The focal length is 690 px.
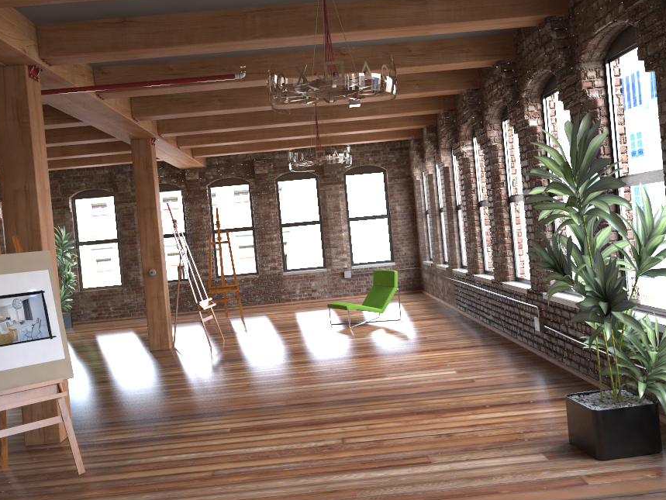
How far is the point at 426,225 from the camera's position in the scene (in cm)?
1440

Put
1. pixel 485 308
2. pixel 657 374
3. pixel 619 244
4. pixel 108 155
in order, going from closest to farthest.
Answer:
pixel 657 374
pixel 619 244
pixel 485 308
pixel 108 155

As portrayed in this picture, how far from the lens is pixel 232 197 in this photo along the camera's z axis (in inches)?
588

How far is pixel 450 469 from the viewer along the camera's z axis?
425cm

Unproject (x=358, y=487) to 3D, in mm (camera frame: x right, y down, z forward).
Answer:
(151, 1401, 4088)

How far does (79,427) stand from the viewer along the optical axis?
6027 millimetres

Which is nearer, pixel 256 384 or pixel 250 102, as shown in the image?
pixel 256 384

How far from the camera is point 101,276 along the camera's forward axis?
14865 millimetres

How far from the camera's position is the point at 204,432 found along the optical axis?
5.51 metres

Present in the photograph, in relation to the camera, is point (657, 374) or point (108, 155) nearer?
point (657, 374)

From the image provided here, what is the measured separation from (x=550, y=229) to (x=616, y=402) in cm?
311

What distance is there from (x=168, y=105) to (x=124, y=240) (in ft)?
22.7

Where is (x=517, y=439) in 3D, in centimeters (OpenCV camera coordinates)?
(125, 128, 469)

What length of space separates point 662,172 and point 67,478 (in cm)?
462

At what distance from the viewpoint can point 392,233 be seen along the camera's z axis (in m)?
15.0

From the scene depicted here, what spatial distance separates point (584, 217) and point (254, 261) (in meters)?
11.3

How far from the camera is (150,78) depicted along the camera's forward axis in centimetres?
697

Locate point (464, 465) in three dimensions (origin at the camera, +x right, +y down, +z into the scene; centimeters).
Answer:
(82, 133, 429)

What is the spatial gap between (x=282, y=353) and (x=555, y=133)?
427cm

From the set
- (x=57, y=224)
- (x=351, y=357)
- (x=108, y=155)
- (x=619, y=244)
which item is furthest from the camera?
(x=57, y=224)

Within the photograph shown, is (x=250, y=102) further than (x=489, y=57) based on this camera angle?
Yes

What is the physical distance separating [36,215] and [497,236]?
543cm

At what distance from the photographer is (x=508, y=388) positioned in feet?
19.9
